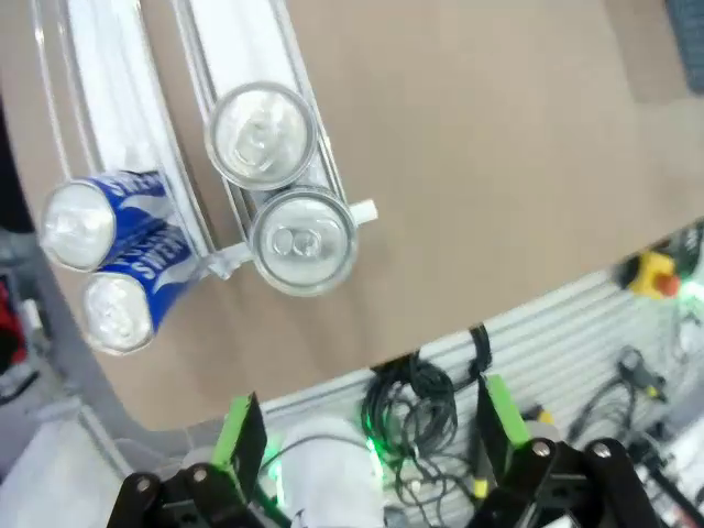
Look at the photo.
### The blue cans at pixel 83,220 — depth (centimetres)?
Roughly 17.7 centimetres from the viewpoint.

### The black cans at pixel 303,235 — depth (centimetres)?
Roughly 19.6 centimetres from the viewpoint.

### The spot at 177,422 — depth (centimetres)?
Roughly 37.7 centimetres from the viewpoint.

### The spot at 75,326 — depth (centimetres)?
Roughly 119.0 centimetres from the viewpoint.

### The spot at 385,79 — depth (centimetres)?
Roughly 31.4 centimetres from the viewpoint.

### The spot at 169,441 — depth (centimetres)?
Roughly 138.5 centimetres from the viewpoint.

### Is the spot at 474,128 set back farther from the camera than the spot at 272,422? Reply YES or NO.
NO.

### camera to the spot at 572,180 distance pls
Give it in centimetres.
It's 37.4 centimetres away.

